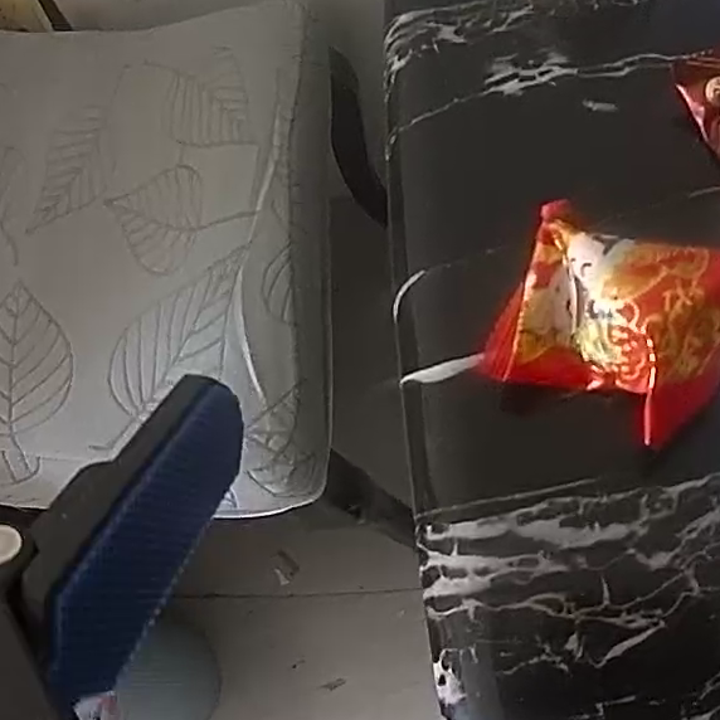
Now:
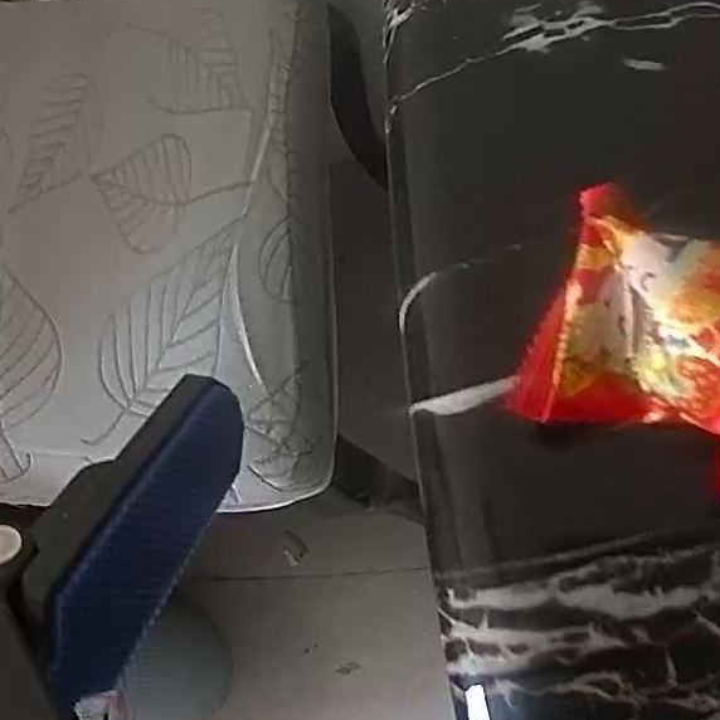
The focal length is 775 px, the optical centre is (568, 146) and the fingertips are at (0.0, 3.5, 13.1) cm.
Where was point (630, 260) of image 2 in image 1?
[573, 254]
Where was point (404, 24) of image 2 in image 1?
[402, 70]
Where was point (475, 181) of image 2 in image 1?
[458, 199]
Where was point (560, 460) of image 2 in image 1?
[521, 423]
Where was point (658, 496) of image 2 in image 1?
[598, 448]
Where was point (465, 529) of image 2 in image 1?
[440, 475]
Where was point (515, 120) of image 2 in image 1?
[492, 152]
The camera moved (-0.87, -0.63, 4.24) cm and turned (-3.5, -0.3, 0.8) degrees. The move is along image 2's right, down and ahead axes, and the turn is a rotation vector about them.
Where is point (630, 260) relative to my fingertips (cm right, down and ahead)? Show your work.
Same point in image 1: (573, 254)
Lens distortion: small
Corrected for the turn = (573, 254) rotated by (3.5, 0.3, -0.8) degrees = (578, 206)
Disparity in y = 206 - 260 = -54 px
Pixels from centre = 206 - 146 = 60 px
Depth = (focal length * move down - pixels from centre * move ahead) / disparity = (775 * (-0.63) - 60 * 4.24) / (-54) = (-488.25 - 254.4) / (-54) = -742.65 / (-54) = 13.8 cm
Right of the camera = (x - centre x) * depth / focal length = (630 - 568) * 13.8 / 775 = 1.1 cm
Down from the camera = (y - centre y) * depth / focal length = (260 - 146) * 13.8 / 775 = 2.0 cm
Offset = (right, down, depth) - fingertips = (1.1, 2.0, 13.8) - (0.0, 3.5, 13.1) = (1.1, -1.5, 0.7) cm
Would closing now pinch that exact spot? maybe
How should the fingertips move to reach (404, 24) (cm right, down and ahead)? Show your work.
Same point in image 1: (402, 70)
Lens distortion: small
Corrected for the turn = (402, 70) rotated by (3.5, 0.3, -0.8) degrees = (404, 24)
Disparity in x = 404 - 404 = 0 px, too small to triangulate
Depth ≈ 21.7 cm
Right of the camera = (x - centre x) * depth / focal length = (404 - 568) * 21.7 / 775 = -4.6 cm
Down from the camera = (y - centre y) * depth / focal length = (24 - 146) * 21.7 / 775 = -3.4 cm
Offset = (right, down, depth) - fingertips = (-4.6, -3.4, 21.7) - (0.0, 3.5, 13.1) = (-4.6, -6.9, 8.6) cm
Would closing now pinch that exact spot? no
